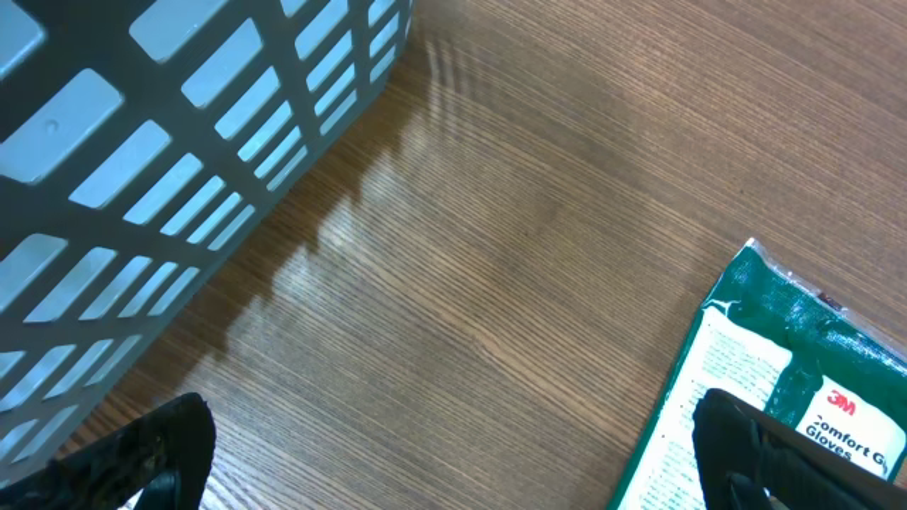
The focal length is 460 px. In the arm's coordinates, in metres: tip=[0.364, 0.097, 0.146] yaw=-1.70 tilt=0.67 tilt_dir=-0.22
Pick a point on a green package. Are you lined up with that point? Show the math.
Green package: pixel (780, 347)
Spot straight below the gripper: (432, 378)
Gap right in the image ≈ 0.194 m
Gap up in the image ≈ 0.018 m
Image right, in the arm's axes = (cos(yaw), sin(yaw)) = (cos(-1.70), sin(-1.70)) = (-0.129, -0.992)
Image up, in the arm's axes = (-sin(yaw), cos(yaw)) = (0.992, -0.129)
Move = gap right × image right + gap up × image up = 0.194 × (-0.129, -0.992) + 0.018 × (0.992, -0.129) = (-0.007, -0.195) m
Target = tip + move = (0.364, 0.097) + (-0.007, -0.195) = (0.357, -0.098) m
Distance to move = √((-0.007)² + (-0.195)²) = 0.195 m
Lined up (within 0.02 m)? 0.195 ≥ 0.02, so no
